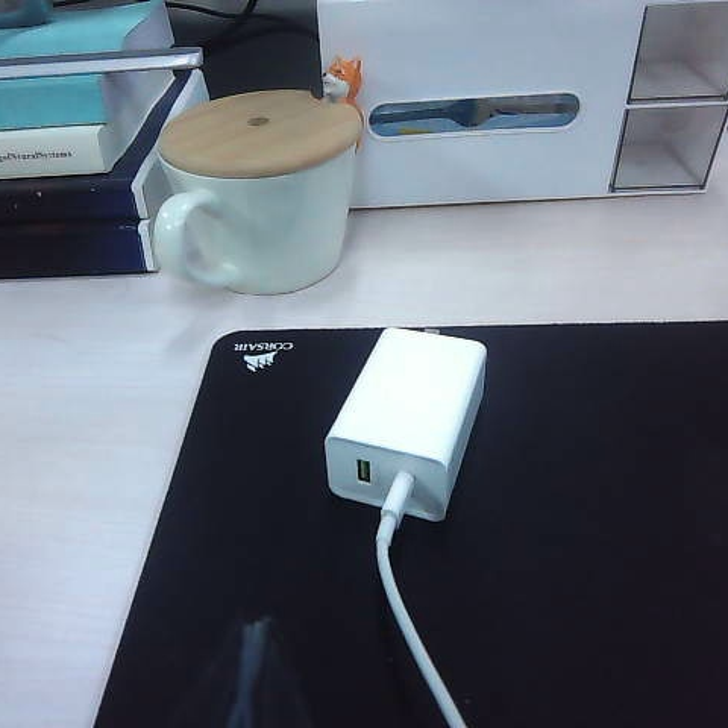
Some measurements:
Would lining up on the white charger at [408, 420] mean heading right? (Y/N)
Y
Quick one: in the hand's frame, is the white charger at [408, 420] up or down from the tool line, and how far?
down by 2.4 inches
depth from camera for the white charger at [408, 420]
9.5 inches
